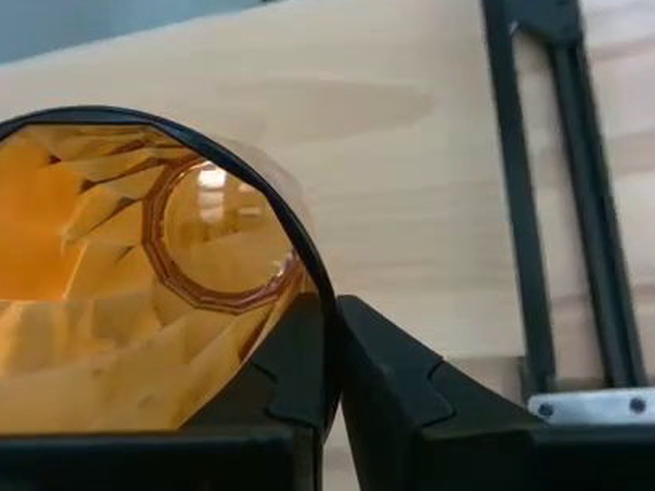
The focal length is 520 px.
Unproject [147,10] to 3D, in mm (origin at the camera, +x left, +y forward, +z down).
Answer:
(488, 1366, -636)

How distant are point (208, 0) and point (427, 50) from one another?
125.5cm

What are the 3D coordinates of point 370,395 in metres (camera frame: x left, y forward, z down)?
(-0.006, 0.081, 0.023)

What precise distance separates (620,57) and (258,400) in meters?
0.41

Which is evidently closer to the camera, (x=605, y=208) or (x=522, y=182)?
(x=522, y=182)

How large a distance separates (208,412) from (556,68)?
39.5 cm

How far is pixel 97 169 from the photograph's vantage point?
0.13 m

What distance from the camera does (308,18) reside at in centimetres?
27.4

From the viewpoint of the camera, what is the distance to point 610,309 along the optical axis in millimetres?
373

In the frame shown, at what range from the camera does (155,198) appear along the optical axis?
13.7 centimetres

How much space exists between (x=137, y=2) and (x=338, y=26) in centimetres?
134.1

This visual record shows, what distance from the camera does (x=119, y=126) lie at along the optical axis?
0.390ft

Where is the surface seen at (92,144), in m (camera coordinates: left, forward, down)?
(0.057, 0.123, -0.025)

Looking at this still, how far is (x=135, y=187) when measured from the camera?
13.5 cm

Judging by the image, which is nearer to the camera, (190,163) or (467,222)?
(190,163)

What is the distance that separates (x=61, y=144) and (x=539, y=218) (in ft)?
1.13

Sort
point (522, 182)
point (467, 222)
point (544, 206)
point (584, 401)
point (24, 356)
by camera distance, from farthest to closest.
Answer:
point (544, 206) → point (584, 401) → point (467, 222) → point (522, 182) → point (24, 356)

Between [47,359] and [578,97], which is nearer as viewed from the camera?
[47,359]

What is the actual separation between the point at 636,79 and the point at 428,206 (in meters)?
0.23

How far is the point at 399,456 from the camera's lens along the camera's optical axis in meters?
0.07

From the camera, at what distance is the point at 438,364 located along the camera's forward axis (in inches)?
3.03

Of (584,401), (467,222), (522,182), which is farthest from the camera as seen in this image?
(584,401)

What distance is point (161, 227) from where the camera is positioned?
0.459ft
